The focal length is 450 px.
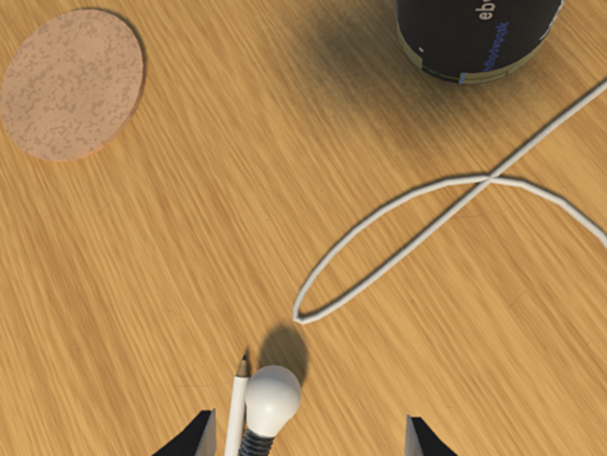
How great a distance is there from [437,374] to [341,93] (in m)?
0.148

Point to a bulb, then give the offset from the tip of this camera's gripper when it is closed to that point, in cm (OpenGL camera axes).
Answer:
(268, 408), offset (-1.6, -3.0, -8.9)

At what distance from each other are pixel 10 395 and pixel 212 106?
19.4 cm

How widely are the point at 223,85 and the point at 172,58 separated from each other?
0.129 feet

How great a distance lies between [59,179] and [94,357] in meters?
0.107

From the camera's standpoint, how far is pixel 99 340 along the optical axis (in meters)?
0.242

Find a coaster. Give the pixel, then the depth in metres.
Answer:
[72, 85], 0.274 metres

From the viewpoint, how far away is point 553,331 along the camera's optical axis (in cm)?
19.7

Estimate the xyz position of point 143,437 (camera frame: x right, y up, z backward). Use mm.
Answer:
(-80, -105, -226)

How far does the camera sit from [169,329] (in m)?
0.235

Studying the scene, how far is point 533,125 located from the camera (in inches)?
8.49

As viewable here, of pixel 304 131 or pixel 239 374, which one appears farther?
pixel 304 131

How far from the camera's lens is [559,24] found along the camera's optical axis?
0.222 meters

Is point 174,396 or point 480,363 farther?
point 174,396

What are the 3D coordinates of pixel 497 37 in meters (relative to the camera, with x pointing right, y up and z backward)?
(0.080, 0.078, -0.185)

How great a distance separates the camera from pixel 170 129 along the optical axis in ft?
0.846

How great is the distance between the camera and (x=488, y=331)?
20.2cm

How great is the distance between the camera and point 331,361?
21.4 centimetres
